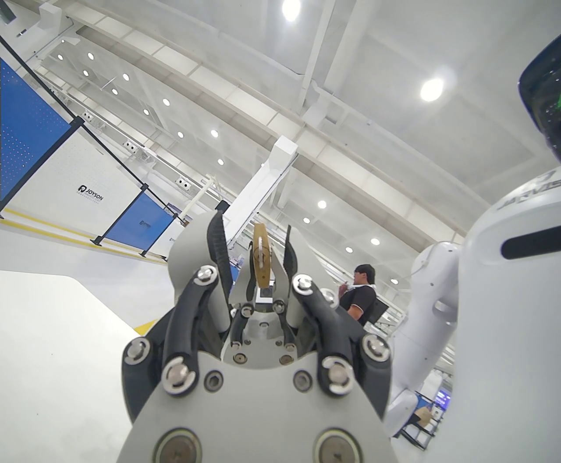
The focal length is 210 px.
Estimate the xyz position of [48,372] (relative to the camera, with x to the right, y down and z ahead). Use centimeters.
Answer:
(-33.1, 21.1, 28.4)

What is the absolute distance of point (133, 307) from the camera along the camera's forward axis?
217.7cm

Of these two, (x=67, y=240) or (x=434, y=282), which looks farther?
(x=67, y=240)

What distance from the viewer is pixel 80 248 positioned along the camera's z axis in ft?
7.979

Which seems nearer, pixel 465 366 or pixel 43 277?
pixel 465 366

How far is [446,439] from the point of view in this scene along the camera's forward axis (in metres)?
0.174

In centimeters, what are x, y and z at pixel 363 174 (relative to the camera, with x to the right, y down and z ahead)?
(172.8, -105.8, 366.4)

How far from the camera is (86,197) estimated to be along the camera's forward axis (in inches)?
96.96

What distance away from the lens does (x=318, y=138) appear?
3738 mm

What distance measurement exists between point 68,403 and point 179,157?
6.757 m

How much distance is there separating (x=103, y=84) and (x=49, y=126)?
19.257ft

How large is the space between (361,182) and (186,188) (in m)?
4.561

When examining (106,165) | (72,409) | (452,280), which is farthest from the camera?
(106,165)

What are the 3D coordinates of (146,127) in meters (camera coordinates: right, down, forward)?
(-3.500, -3.131, 5.985)

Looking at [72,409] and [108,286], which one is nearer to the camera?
[72,409]

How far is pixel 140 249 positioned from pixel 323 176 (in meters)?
3.996

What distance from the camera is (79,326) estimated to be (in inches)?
16.64

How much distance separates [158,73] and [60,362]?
6015 millimetres

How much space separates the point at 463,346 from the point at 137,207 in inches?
154.72

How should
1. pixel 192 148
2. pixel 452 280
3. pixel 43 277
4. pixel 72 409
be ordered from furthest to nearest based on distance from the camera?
1. pixel 192 148
2. pixel 43 277
3. pixel 452 280
4. pixel 72 409

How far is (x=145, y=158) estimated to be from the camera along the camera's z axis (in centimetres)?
584.9

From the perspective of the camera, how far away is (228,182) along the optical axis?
6262 millimetres

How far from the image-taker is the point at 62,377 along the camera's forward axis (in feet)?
0.970
